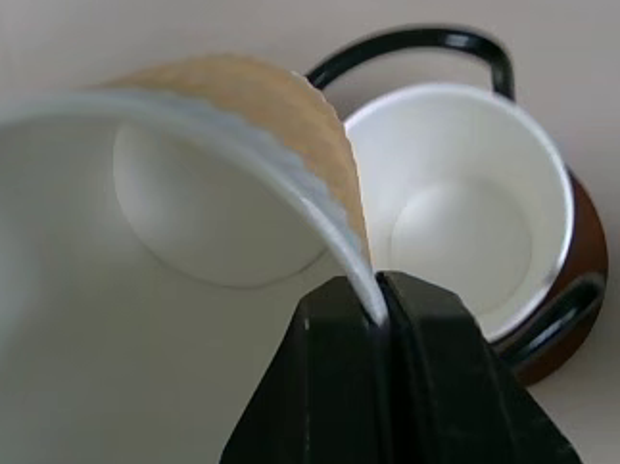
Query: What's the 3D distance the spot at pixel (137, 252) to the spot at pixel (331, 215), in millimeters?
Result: 90
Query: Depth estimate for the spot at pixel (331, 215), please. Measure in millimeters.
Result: 87
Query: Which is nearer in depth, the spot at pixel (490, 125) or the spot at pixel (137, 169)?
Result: spot at pixel (137, 169)
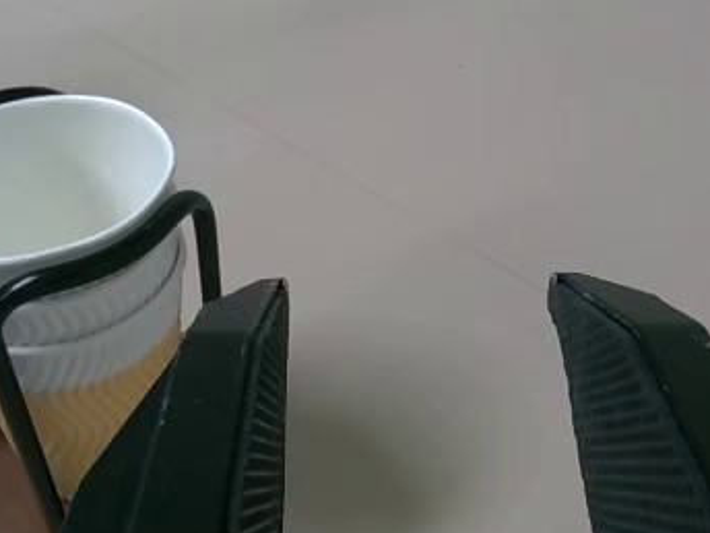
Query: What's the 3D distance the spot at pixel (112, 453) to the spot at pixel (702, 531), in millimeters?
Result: 47
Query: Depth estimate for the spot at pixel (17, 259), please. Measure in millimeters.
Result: 178
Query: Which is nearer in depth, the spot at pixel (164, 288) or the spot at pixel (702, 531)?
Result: spot at pixel (702, 531)
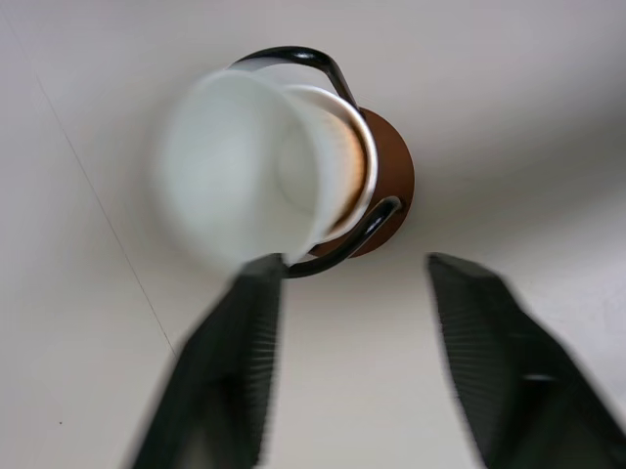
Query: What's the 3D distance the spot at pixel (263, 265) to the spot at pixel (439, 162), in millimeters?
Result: 204
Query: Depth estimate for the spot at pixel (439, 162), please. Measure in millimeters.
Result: 257
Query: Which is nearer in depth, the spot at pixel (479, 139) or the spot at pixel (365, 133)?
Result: spot at pixel (365, 133)
